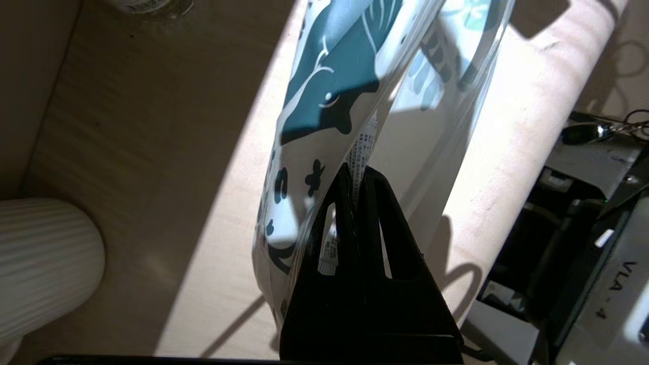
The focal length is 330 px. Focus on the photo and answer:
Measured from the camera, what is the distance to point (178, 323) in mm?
257

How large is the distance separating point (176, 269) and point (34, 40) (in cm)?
18.8

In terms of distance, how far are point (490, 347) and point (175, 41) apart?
2.778ft

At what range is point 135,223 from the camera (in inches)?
10.01

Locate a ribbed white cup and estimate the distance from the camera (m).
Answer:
[45,259], 0.208 m

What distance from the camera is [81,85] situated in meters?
0.25

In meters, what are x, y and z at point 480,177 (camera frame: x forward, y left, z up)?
(0.223, -0.108, 0.007)

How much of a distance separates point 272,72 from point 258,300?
16.8 centimetres

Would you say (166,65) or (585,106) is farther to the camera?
(585,106)

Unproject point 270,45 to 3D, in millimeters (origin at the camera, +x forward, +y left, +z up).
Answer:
(232, 37, 100)

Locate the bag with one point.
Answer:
[329,81]

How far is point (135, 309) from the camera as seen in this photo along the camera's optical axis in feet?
0.85

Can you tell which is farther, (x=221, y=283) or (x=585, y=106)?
(x=585, y=106)

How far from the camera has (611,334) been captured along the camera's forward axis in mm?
291

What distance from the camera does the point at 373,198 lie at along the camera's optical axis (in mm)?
107

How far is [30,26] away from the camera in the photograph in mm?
221

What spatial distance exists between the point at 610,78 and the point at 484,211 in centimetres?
95.7

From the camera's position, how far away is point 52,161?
0.848ft

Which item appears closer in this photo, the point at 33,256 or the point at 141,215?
the point at 33,256
